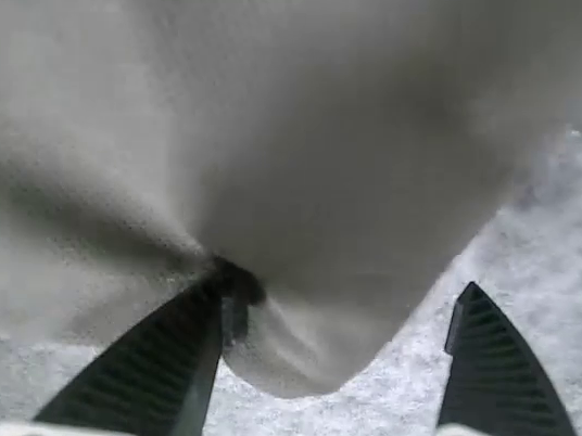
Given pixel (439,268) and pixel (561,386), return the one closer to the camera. pixel (439,268)
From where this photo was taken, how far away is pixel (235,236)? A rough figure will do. 12 cm
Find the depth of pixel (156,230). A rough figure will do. 12 cm
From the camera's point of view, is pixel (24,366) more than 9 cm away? yes
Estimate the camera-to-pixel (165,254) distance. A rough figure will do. 12 cm
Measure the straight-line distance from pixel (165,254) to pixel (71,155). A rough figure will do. 3 cm
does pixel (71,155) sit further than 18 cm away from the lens no
